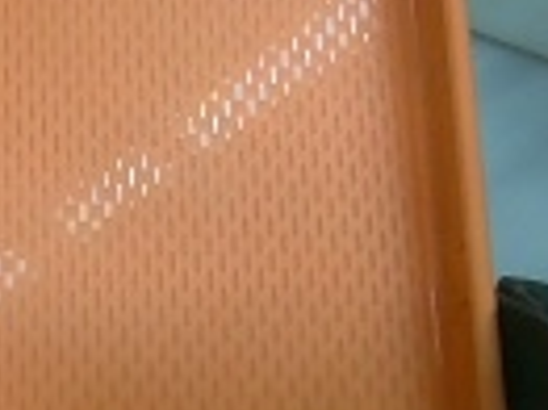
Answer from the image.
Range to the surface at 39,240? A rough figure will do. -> 9 centimetres
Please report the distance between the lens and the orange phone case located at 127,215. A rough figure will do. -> 9 centimetres
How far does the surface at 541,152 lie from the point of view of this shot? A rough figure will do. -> 33 centimetres
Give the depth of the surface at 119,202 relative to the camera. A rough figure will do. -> 9 centimetres
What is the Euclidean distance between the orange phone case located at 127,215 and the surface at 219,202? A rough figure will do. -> 1 centimetre
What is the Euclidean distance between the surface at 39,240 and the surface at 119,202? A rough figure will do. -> 1 centimetre
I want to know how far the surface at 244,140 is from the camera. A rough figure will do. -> 10 centimetres
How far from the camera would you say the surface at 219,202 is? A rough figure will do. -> 10 centimetres
